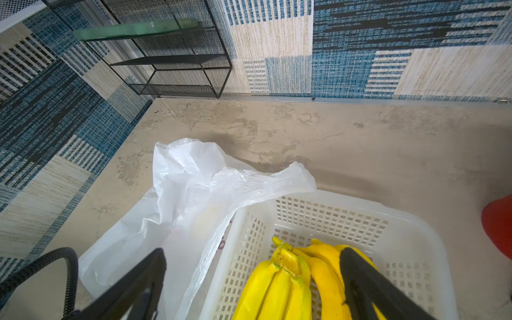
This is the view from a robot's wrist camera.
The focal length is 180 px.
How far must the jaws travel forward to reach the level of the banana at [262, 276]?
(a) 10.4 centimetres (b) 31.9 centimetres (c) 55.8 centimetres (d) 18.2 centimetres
(a) 10.4 centimetres
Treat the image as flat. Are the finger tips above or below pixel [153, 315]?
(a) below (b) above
(b) above
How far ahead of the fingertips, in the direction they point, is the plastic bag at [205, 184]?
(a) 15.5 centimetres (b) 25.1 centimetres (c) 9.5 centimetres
(b) 25.1 centimetres
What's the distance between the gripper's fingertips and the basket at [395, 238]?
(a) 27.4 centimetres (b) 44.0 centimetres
(a) 27.4 centimetres
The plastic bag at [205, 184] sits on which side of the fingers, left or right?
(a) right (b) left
(b) left
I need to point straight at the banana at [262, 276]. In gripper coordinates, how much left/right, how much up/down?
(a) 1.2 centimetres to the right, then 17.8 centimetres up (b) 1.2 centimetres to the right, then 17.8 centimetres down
(b) 1.2 centimetres to the right, then 17.8 centimetres down
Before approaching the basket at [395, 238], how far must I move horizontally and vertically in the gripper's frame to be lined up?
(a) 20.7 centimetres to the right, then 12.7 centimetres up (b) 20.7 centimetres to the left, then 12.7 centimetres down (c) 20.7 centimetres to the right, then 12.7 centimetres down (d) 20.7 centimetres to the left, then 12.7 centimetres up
(c) 20.7 centimetres to the right, then 12.7 centimetres down
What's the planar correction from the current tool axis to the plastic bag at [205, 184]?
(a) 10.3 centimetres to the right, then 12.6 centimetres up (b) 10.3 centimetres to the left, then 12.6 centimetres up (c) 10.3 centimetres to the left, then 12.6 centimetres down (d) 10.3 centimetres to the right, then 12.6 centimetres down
(c) 10.3 centimetres to the left, then 12.6 centimetres down
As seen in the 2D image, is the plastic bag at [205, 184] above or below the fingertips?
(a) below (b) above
(b) above
